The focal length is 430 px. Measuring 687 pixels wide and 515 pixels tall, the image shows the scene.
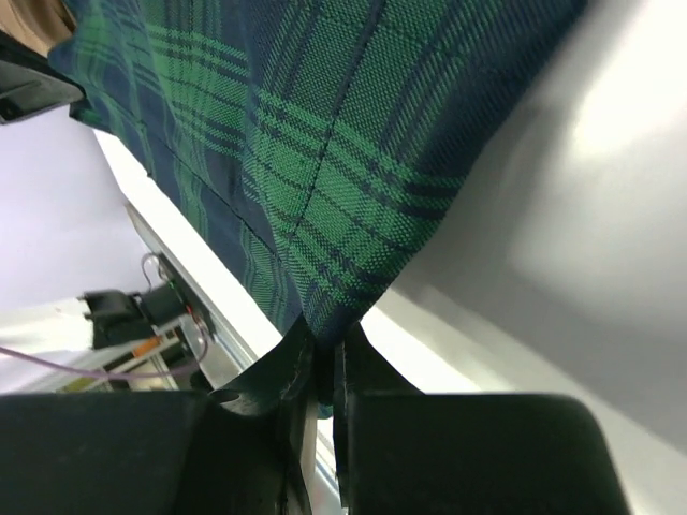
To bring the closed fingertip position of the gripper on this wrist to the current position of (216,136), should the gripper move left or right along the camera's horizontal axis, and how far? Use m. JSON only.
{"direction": "left", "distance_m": 0.050}

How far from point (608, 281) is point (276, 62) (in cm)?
9.9

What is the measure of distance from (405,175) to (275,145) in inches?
1.88

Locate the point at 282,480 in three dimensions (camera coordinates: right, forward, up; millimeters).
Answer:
(-9, 61, -32)

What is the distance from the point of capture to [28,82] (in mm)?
363

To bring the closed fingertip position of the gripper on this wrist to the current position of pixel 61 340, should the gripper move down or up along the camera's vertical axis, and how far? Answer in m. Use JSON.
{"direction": "down", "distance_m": 0.092}

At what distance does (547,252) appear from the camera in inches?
3.90

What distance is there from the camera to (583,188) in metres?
0.086

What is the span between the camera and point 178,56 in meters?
0.177

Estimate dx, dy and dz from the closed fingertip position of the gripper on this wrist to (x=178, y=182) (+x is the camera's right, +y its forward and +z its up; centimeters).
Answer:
(-9.4, 10.3, 6.6)

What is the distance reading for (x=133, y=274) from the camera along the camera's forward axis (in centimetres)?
94.8

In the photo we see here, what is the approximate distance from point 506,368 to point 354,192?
7.3cm

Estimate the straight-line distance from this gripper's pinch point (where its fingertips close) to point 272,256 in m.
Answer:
0.043

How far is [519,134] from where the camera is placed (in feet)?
0.301

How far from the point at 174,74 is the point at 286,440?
18.1 centimetres

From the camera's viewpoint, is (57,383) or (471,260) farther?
(57,383)

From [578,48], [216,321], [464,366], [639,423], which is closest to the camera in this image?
[578,48]

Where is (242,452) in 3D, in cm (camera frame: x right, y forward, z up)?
(-1.1, 4.5, -2.1)

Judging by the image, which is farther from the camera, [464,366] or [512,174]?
[464,366]

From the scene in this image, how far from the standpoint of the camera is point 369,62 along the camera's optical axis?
9.5 centimetres

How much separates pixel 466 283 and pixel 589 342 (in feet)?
0.120

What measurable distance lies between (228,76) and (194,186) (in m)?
0.088

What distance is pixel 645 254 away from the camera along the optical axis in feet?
0.270

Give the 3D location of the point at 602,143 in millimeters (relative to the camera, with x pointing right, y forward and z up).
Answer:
(48, 79, 22)

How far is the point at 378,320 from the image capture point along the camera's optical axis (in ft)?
0.594

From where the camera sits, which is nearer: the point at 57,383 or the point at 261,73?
the point at 261,73

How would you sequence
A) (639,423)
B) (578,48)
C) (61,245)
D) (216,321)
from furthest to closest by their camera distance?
1. (61,245)
2. (216,321)
3. (639,423)
4. (578,48)
